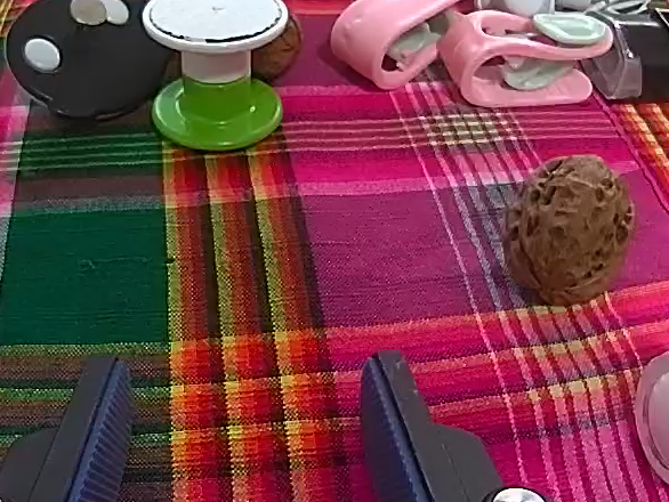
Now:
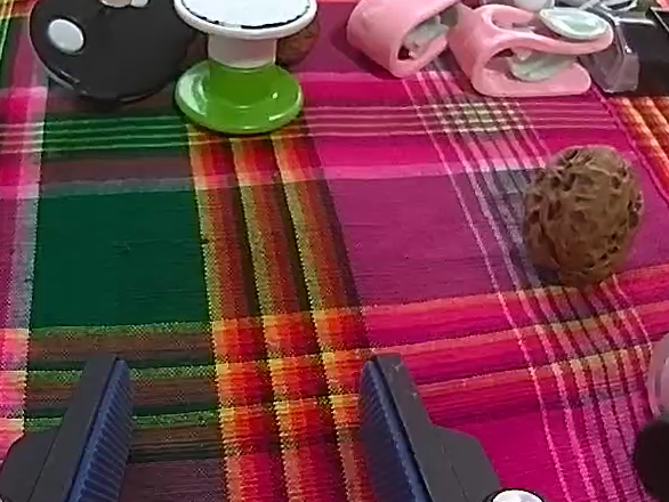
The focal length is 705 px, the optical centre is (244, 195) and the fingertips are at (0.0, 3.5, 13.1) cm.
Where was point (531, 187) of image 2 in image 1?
[515, 202]
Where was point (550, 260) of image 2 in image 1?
[530, 279]
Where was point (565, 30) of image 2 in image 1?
[560, 35]
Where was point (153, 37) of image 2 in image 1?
[131, 54]
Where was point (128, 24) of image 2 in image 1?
[107, 42]
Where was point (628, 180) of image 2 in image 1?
[615, 192]
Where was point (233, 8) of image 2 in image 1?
[203, 22]
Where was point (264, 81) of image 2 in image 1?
[241, 96]
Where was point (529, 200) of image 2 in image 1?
[511, 215]
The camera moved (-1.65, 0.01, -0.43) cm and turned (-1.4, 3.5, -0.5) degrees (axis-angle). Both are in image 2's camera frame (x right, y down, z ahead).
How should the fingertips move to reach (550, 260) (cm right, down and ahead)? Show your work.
Same point in image 1: (530, 279)
Lens distortion: too large to triangulate
Depth by eye ~ 14.2 cm
Right of the camera ~ 6.6 cm
Down from the camera ~ 1.4 cm
Offset = (right, down, depth) - fingertips = (6.6, 1.4, 14.2) - (0.0, 3.5, 13.1) = (6.6, -2.1, 1.1) cm
Would the fingertips close on that exact spot? no
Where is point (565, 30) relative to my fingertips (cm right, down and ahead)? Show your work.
Same point in image 1: (560, 35)
Lens distortion: too large to triangulate
Depth by eye ~ 18.1 cm
Right of the camera ~ 9.1 cm
Down from the camera ~ -4.7 cm
Offset = (right, down, depth) - fingertips = (9.1, -4.7, 18.1) - (0.0, 3.5, 13.1) = (9.1, -8.2, 5.0) cm
Would the fingertips close on that exact spot? no
